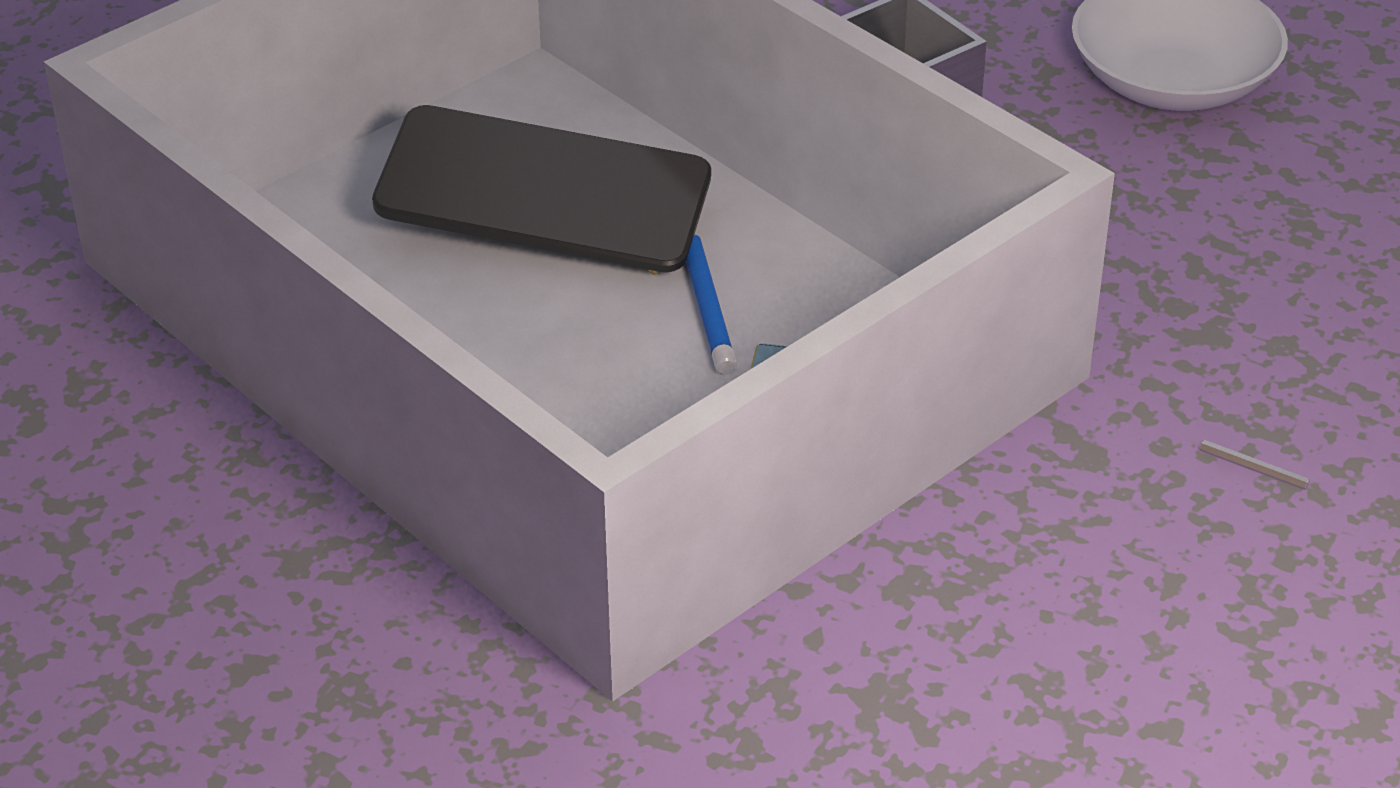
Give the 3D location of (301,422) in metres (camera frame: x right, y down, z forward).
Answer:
(-0.182, 0.013, 1.197)

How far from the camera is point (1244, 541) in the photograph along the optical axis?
1.156 meters

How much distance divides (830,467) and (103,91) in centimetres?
38.5

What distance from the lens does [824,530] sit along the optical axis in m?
1.138

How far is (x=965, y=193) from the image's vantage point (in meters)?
1.222

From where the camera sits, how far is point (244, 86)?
1.305 meters

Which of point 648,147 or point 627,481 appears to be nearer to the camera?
point 627,481

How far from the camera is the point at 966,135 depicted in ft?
3.945

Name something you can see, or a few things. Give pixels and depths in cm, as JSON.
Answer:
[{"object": "phone", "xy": [543, 188], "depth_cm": 130.6}, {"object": "pen", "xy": [710, 309], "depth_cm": 125.7}]

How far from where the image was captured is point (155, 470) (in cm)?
119.4

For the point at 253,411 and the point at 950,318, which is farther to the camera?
the point at 253,411

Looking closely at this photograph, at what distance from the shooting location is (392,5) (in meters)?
1.349

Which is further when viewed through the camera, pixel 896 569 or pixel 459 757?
pixel 896 569

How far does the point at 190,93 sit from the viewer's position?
1.283 meters

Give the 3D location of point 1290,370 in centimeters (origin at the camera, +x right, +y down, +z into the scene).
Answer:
(28.0, -1.1, 124.2)

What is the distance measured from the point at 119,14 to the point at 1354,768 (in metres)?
0.811

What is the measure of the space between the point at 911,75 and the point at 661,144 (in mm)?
198

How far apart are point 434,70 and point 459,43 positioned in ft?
0.065
